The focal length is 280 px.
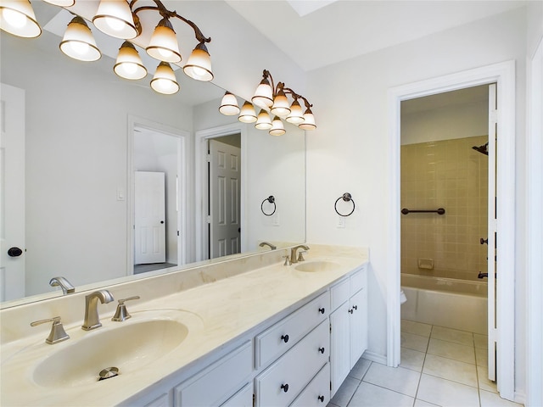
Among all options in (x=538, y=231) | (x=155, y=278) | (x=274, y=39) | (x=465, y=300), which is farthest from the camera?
(x=465, y=300)

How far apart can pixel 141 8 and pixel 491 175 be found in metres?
2.33

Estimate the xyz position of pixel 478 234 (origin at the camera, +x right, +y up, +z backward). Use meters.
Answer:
(2.40, -0.36, -3.25)

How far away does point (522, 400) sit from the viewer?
5.65 feet

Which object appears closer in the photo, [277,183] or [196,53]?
[196,53]

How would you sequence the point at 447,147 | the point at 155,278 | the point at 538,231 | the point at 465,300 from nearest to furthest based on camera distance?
1. the point at 155,278
2. the point at 538,231
3. the point at 465,300
4. the point at 447,147

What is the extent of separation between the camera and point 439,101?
3.20 metres

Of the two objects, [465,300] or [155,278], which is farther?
[465,300]

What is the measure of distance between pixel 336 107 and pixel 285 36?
0.70 metres

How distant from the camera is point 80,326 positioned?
1.01 meters

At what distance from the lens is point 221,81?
176 centimetres

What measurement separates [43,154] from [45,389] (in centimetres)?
77

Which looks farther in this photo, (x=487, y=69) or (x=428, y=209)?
(x=428, y=209)

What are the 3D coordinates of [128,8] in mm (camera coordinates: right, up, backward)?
(-580, 789, -1137)

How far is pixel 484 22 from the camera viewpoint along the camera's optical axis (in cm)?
186

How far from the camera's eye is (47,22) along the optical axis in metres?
1.01

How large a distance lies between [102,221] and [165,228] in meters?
0.30

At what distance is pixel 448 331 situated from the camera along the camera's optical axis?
274 centimetres

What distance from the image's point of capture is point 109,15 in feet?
3.55

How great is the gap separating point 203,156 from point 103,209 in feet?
2.05

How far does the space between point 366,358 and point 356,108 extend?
2034 millimetres

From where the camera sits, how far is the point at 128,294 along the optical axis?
1.20m

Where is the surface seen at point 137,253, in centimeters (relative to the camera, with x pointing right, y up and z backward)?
(-63, -23, -131)
